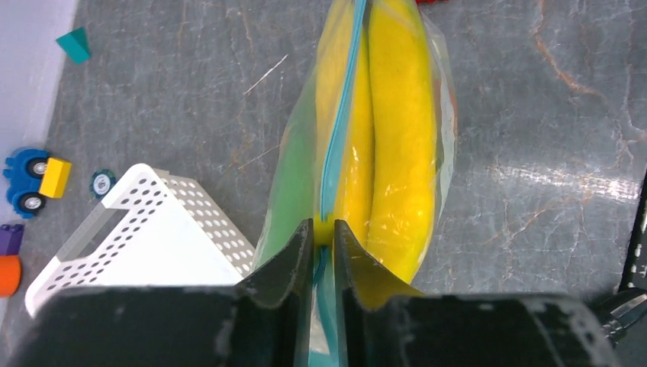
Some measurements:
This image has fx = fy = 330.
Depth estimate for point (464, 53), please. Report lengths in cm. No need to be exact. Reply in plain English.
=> Point (464, 53) lies at roughly 34 centimeters from the camera.
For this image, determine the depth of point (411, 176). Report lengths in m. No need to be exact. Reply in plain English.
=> Seen from the camera, point (411, 176) lies at a depth of 0.17 meters.
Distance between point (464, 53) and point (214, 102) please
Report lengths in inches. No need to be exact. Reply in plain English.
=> A straight line from point (464, 53) to point (214, 102) would be 11 inches long.
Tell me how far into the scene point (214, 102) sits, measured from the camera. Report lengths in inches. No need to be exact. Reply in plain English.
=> Seen from the camera, point (214, 102) lies at a depth of 16 inches.
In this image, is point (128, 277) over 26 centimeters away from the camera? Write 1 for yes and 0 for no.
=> 1
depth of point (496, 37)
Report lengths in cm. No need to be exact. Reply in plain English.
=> The z-distance from the camera to point (496, 37) is 33 centimeters.
